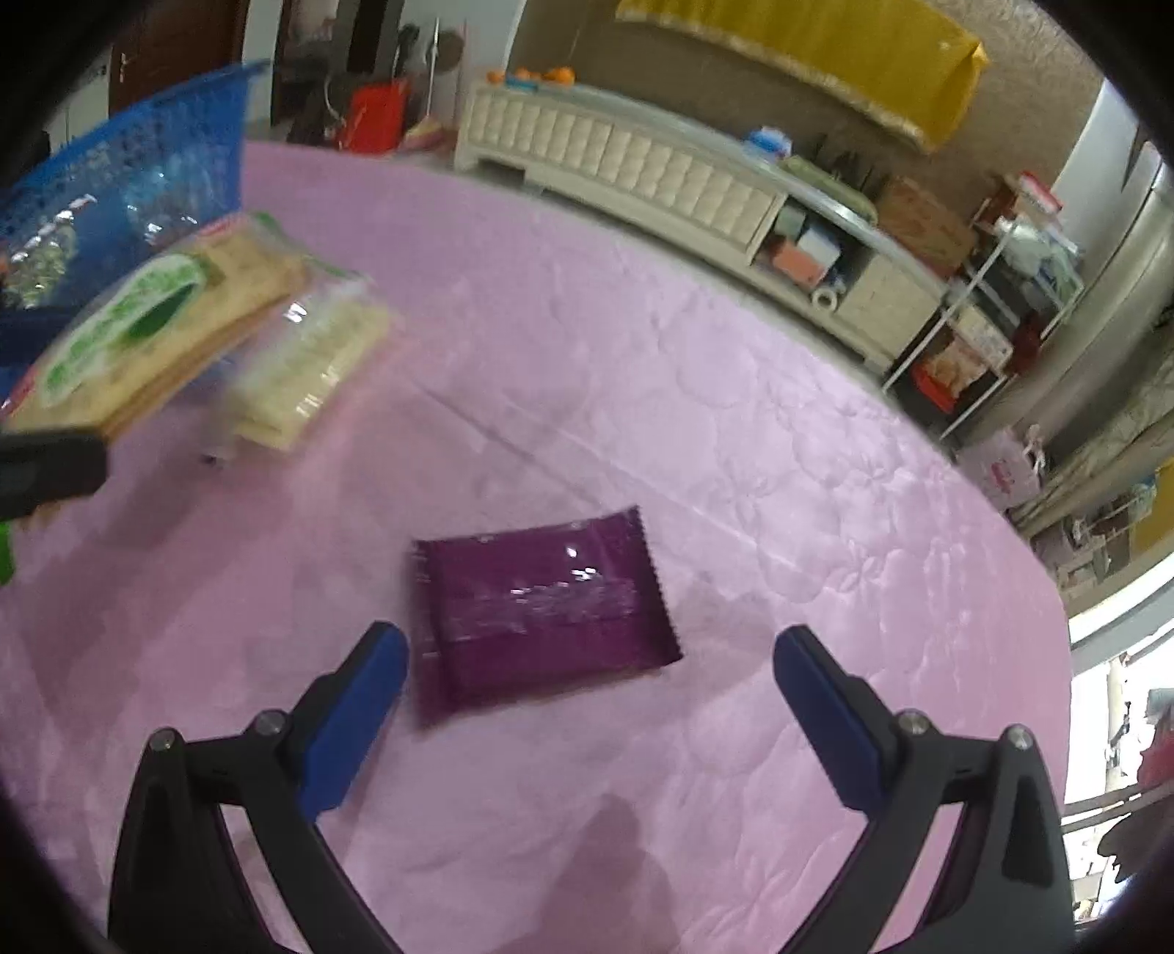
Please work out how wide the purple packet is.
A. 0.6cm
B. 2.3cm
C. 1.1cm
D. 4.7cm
D.

